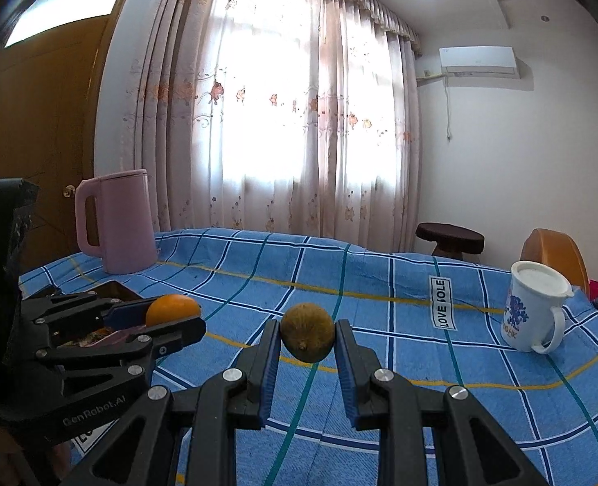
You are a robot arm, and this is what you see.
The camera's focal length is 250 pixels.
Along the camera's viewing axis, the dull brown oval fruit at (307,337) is ten centimetres out.
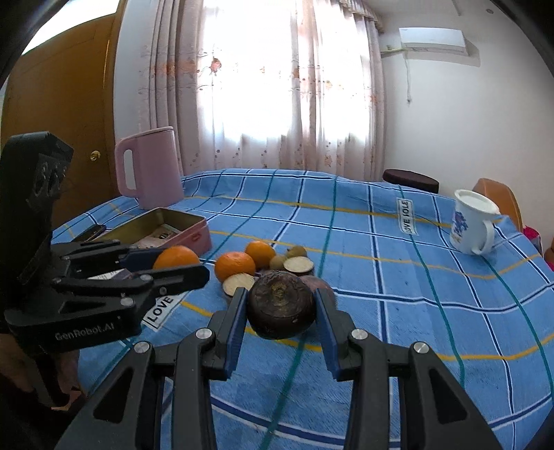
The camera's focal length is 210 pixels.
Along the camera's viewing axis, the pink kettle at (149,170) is forty-five centimetres out.
